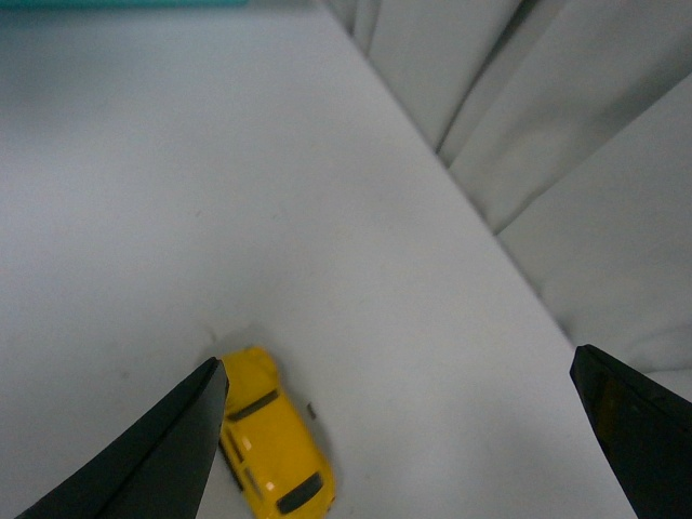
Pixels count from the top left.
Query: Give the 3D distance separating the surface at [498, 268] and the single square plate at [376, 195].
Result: not in the image
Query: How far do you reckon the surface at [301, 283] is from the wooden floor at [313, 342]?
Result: not in view
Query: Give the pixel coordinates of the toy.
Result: [270, 442]
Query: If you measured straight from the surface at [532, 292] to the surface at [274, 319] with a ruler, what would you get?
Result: 232 mm
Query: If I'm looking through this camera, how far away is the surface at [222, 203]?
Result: 338 mm
